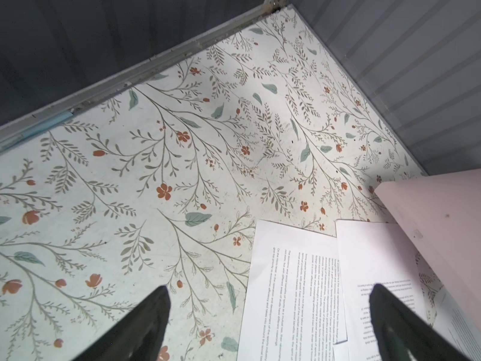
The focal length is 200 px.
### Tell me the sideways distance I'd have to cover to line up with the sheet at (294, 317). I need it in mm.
From here, 36 mm right.

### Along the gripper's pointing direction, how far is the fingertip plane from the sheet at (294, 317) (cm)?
The sheet at (294, 317) is 10.9 cm ahead.

